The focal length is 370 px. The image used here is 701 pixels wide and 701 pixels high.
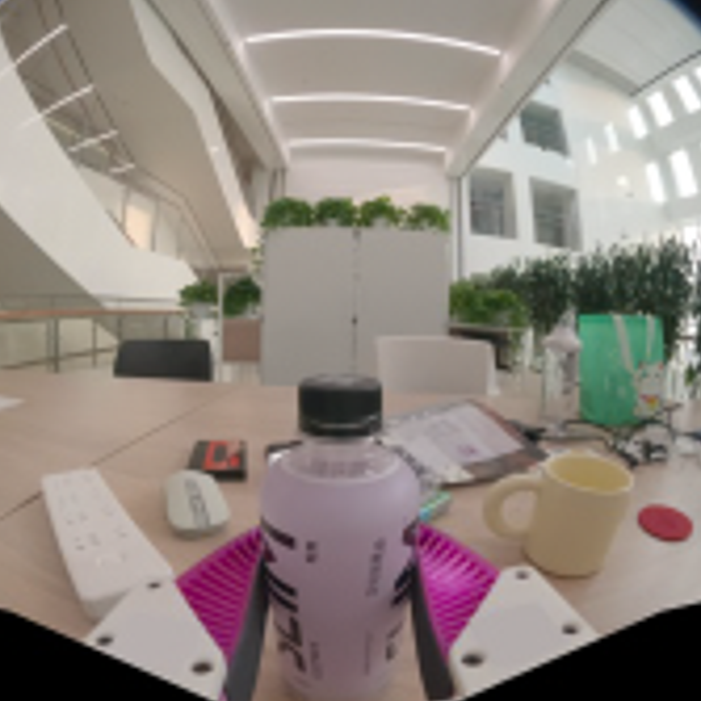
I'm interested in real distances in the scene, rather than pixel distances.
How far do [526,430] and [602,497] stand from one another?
0.42 m

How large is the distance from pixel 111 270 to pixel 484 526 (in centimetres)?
419.1

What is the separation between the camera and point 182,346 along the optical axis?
1.43 metres

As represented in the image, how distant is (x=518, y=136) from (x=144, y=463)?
8281 mm

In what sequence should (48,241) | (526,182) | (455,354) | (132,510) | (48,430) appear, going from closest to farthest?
(132,510)
(48,430)
(455,354)
(48,241)
(526,182)

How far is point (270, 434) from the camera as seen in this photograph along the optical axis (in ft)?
2.02

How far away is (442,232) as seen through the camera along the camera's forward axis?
2952mm

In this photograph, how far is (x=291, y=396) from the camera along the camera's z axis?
3.128 ft

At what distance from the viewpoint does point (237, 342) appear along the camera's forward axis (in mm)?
3111

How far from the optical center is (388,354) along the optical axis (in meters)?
1.13

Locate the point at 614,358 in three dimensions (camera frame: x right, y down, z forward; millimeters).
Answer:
(610, 3, 680)

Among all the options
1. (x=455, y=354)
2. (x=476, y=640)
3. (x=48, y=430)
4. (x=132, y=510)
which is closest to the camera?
(x=476, y=640)

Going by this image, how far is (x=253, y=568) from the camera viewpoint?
0.10 meters

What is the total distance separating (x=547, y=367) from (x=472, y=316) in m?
2.50

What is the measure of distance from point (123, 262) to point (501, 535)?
4464 mm

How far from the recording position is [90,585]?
0.470 feet

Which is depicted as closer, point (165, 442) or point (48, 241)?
point (165, 442)

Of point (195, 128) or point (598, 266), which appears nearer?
point (598, 266)

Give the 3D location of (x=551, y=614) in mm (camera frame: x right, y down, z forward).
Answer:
(53, 65, 63)

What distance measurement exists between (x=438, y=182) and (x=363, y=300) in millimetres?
5894

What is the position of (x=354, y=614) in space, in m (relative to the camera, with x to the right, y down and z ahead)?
(0.002, 0.085, 0.096)

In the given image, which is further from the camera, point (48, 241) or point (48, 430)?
point (48, 241)

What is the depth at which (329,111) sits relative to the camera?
6.14 m
